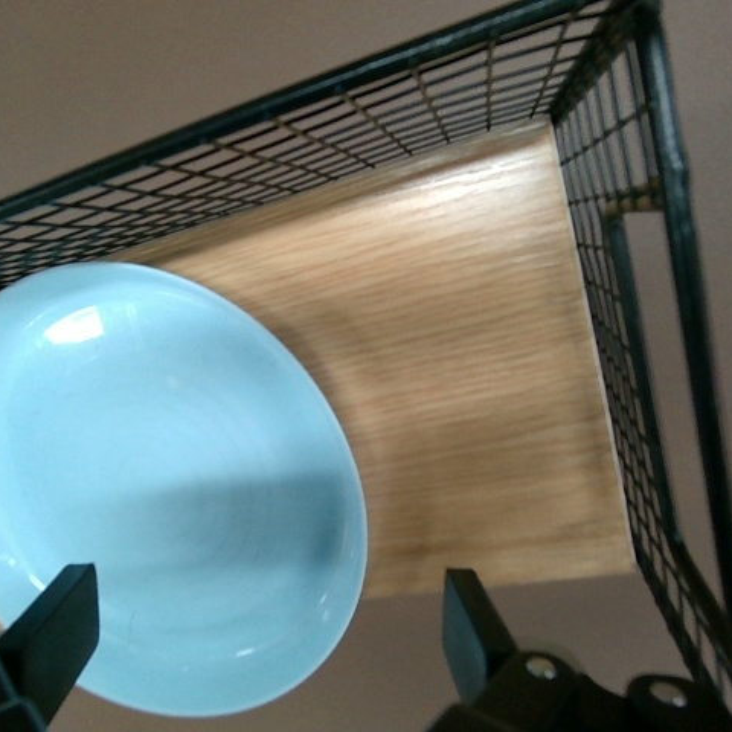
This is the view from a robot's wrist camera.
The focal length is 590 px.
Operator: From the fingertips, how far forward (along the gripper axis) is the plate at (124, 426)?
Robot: 2.6 inches
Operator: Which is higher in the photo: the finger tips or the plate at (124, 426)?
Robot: the plate at (124, 426)
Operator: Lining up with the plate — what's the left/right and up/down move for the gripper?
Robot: 2.4 inches to the left and 1.2 inches up
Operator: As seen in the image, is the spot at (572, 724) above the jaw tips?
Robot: no
